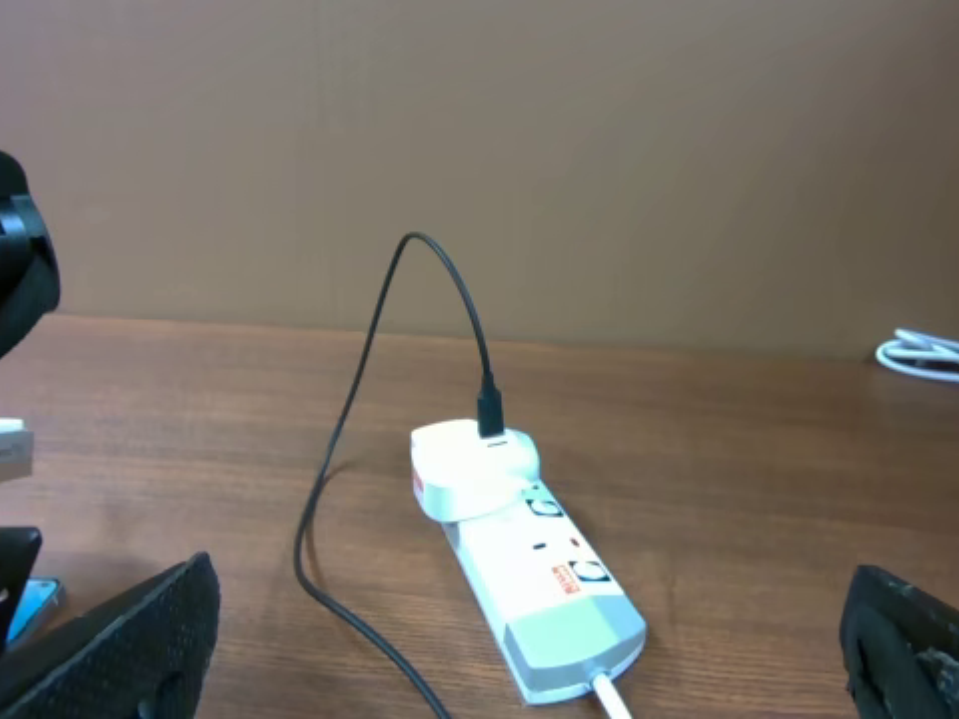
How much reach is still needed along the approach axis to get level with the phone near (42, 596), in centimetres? 16.5cm
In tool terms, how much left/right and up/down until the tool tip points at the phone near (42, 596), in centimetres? left 24.1cm / down 16.6cm
